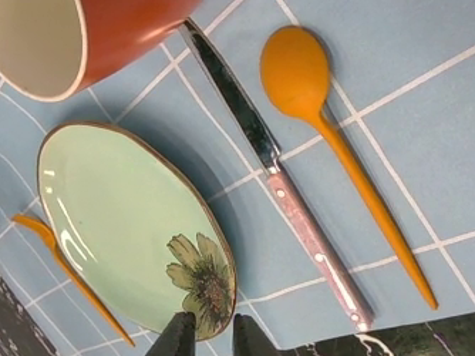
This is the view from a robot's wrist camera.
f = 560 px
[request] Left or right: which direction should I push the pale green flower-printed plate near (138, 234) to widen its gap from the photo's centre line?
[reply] left
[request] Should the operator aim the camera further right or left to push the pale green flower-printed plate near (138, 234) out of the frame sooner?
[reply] right
